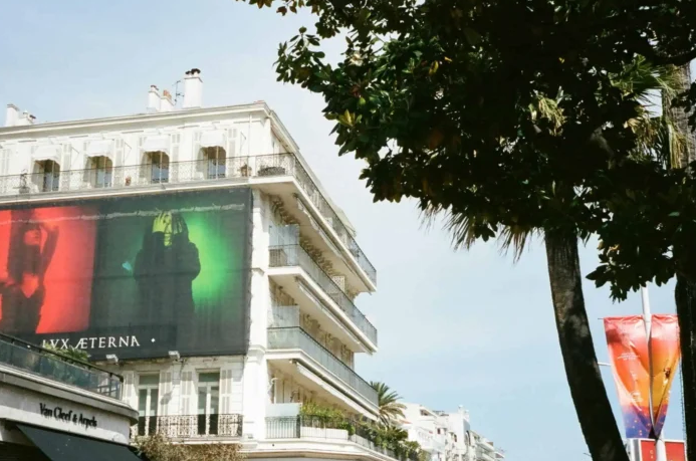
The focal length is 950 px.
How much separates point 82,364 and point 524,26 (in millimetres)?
20959

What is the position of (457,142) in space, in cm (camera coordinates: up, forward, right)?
(59, 635, 72)

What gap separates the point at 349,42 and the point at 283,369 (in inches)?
1354

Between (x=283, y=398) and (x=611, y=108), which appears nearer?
(x=611, y=108)

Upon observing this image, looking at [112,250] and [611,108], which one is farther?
[112,250]

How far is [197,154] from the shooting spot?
139 ft

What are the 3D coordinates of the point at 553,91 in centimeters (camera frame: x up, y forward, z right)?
(99, 690, 147)

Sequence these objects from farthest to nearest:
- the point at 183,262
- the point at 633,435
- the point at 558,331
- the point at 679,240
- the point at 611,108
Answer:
the point at 183,262 → the point at 633,435 → the point at 558,331 → the point at 611,108 → the point at 679,240

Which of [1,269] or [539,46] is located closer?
[539,46]

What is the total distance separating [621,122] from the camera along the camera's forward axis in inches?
281

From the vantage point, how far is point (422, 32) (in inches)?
282

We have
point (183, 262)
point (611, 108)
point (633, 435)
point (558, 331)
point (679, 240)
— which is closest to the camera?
point (679, 240)

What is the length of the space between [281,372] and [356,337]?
1163 cm

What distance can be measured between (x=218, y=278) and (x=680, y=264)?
114ft

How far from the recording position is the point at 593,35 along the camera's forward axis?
681 cm

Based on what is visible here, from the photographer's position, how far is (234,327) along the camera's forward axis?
39.2m

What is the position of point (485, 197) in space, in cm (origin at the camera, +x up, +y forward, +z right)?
(24, 707, 101)

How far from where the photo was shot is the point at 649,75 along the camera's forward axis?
7.81 metres

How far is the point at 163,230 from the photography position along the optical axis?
40709 millimetres

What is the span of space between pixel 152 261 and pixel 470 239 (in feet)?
103

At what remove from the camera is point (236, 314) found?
3940 centimetres

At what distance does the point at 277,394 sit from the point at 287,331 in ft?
10.2

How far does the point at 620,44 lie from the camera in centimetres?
691
